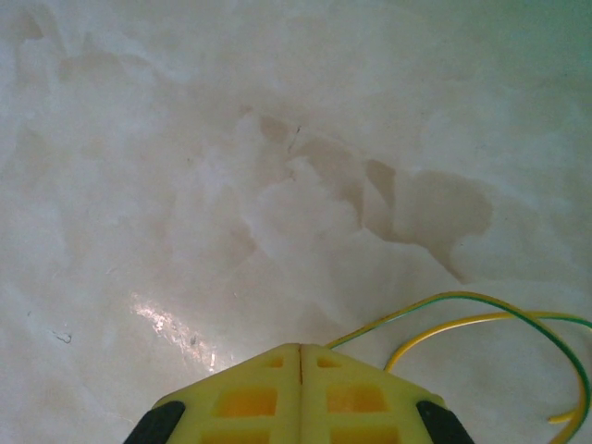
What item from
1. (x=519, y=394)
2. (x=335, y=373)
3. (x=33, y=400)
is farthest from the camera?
(x=33, y=400)

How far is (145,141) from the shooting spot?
12.1 cm

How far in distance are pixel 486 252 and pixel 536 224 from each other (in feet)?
0.053

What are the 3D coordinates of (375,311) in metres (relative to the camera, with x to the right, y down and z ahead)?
(0.024, 0.026, 0.111)

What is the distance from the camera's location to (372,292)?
0.111 meters

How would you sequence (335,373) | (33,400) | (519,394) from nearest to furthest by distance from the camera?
1. (335,373)
2. (519,394)
3. (33,400)

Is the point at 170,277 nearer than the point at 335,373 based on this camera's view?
No

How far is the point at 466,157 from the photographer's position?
0.107 meters

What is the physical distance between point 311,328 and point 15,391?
0.358 feet

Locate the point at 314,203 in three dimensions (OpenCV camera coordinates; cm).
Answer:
(0.6, -0.7, 11.4)

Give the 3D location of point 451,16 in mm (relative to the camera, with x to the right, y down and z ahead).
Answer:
(46, -63, 107)

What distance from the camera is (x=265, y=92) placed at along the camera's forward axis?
11.5 centimetres

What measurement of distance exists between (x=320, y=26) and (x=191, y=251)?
0.082 meters

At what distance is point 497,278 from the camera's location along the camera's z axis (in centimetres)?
10.6

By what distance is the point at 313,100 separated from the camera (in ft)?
0.372

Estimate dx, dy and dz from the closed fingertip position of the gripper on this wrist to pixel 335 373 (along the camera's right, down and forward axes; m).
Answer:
(0.007, -0.005, -0.019)

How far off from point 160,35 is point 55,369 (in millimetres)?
120

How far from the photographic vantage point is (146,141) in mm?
121

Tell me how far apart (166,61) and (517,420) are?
15.6 centimetres

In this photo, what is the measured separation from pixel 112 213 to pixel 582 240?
146 millimetres

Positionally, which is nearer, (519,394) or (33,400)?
(519,394)

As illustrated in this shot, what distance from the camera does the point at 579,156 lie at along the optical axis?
103mm

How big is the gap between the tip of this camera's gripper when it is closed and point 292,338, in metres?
0.022

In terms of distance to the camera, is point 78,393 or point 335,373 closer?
point 335,373

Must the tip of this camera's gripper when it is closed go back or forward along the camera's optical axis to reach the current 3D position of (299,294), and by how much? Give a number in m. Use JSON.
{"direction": "forward", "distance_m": 0.021}

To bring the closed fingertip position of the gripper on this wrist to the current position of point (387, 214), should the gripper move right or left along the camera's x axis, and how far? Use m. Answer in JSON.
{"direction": "right", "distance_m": 0.027}

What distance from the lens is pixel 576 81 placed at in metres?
0.103
